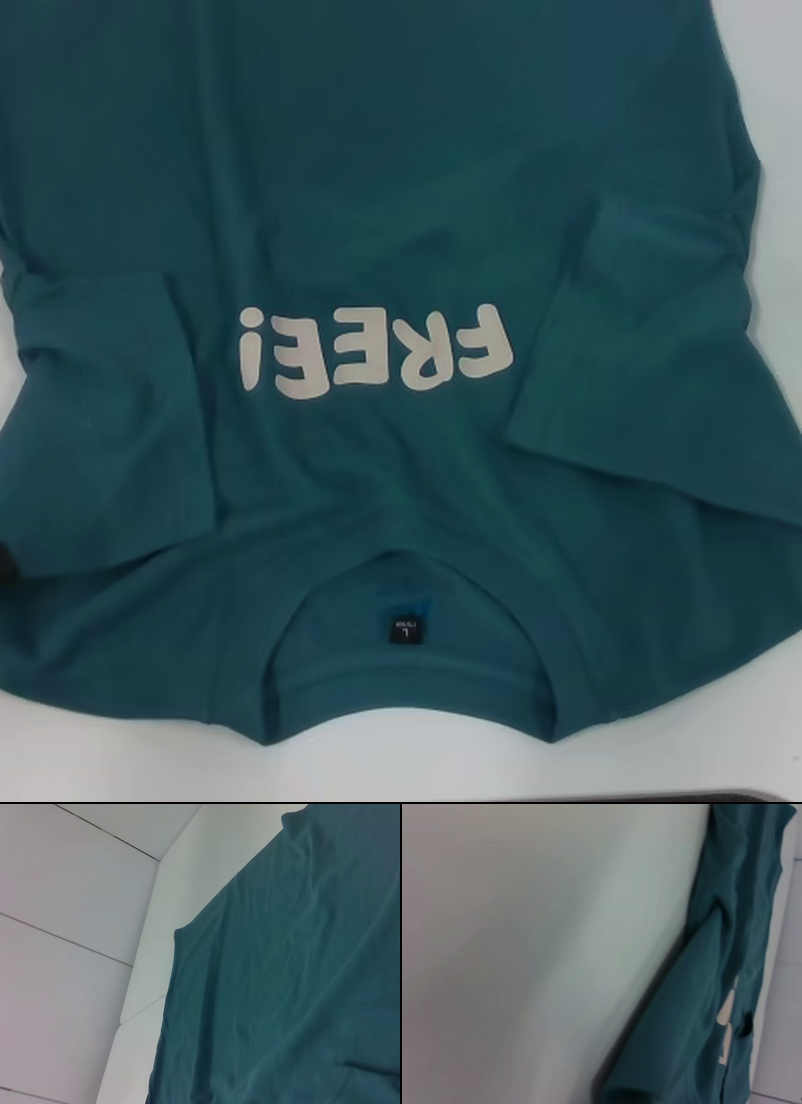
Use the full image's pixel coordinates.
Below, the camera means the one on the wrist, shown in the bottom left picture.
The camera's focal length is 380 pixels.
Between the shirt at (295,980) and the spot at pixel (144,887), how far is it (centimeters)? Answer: I'd say 92.2 cm.
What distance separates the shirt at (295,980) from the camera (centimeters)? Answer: Looks like 42.0 cm.
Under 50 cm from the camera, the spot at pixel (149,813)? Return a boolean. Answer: false
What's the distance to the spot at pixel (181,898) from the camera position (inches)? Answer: It's 37.2 in away.
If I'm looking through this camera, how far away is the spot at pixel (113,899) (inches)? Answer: I'd say 46.3 in.
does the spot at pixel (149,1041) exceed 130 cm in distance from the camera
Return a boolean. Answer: false
